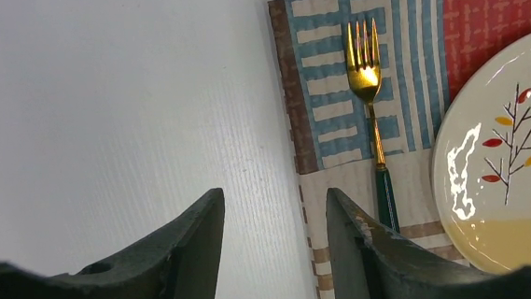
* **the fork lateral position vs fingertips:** Right: 7 centimeters.
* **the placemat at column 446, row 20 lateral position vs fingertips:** Right: 12 centimeters.
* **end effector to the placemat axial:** 15 centimeters.
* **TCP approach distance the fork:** 13 centimeters.
